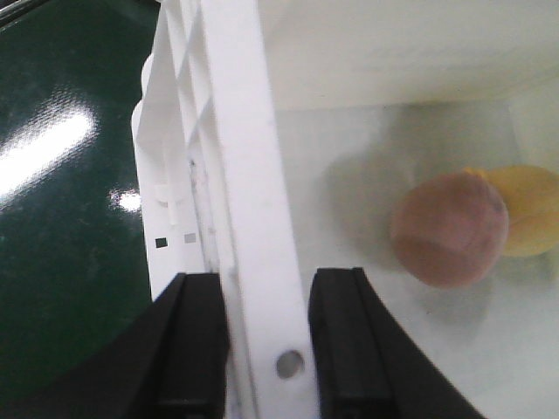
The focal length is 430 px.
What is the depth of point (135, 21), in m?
0.49
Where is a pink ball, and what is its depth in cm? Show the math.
Position in the image: (449, 224)
Endpoints: (414, 274), (488, 182)
Span in the image = √((488 − 414)² + (274 − 182)²) = 118 px
Real span ≈ 8.3 cm
Depth = focal length × real span / span in the image = 430 × 8.3 / 118 = 30.2 cm
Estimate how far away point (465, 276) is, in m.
0.29
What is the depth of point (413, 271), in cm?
31.7
